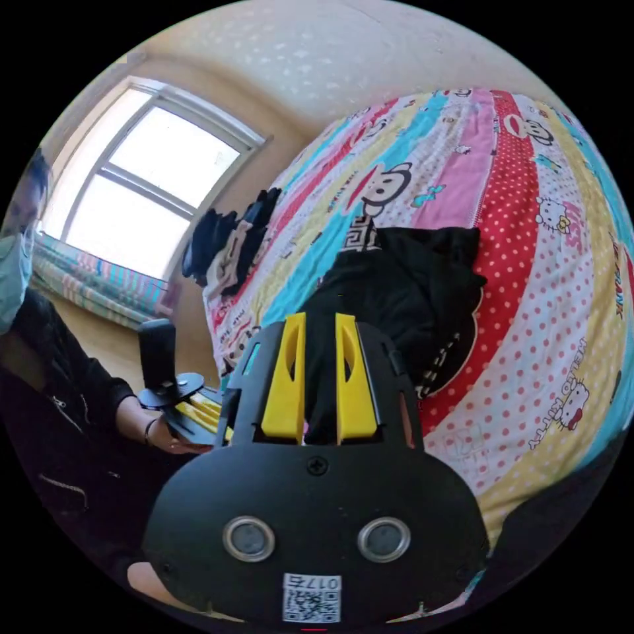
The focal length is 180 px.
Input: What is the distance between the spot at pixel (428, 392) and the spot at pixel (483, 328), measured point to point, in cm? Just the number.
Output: 9.0
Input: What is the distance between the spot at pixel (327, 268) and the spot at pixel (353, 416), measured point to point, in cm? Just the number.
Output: 31.7
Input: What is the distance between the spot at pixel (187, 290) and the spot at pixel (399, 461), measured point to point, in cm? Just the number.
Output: 172.6
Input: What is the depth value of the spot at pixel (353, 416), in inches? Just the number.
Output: 2.5
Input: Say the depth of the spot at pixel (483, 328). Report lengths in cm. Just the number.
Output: 14.5
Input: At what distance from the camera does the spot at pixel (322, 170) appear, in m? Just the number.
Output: 0.563
